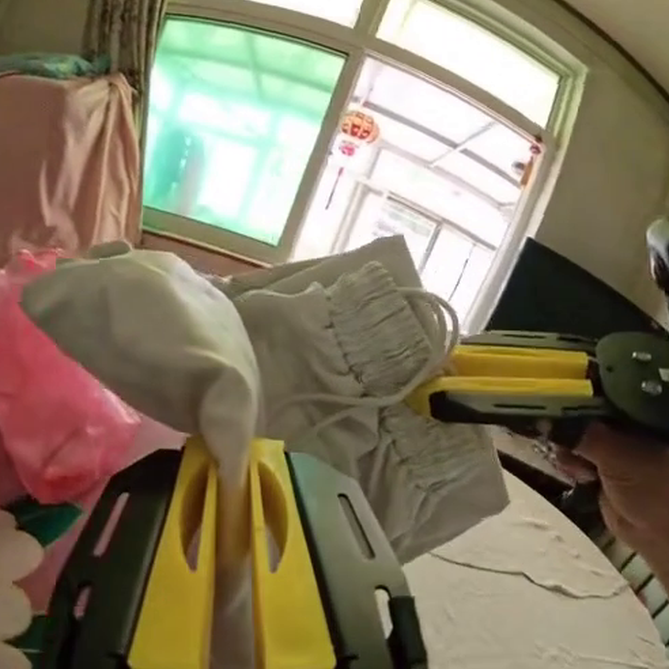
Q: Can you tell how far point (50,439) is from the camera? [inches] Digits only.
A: 17.6
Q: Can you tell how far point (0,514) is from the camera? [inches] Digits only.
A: 13.9
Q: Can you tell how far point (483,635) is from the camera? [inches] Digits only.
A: 17.7
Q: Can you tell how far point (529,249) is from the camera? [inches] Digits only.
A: 65.3
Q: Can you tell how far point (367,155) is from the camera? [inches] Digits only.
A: 144.0
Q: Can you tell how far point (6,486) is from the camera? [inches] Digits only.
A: 15.8
